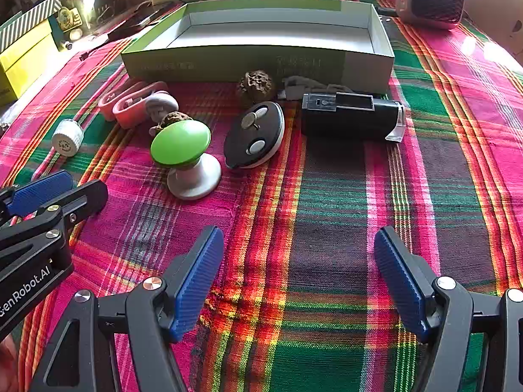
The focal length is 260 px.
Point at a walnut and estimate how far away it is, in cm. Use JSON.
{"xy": [257, 86], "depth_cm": 16.7}
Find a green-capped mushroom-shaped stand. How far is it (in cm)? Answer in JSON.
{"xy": [179, 148], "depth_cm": 11.9}
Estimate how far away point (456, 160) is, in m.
0.154
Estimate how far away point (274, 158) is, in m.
0.155
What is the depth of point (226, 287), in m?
0.106
